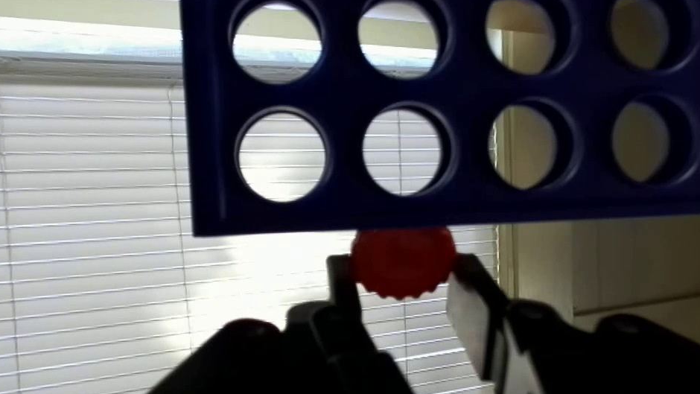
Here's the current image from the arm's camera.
larger camera distance the spot at pixel <154, 148> or the spot at pixel <518, 75> = the spot at pixel <154, 148>
larger camera distance the red disc located at <402, 254> or the spot at pixel <413, 172> = the spot at pixel <413, 172>
distance the red disc located at <402, 254> to the blue upright rack located at <339, 213> = 0.022 meters
camera range to the spot at pixel <587, 97> = 0.157 meters
the spot at pixel <402, 248> depth estimate = 0.154 meters
distance from the spot at pixel <587, 97> to the spot at pixel <520, 89> = 0.019 meters
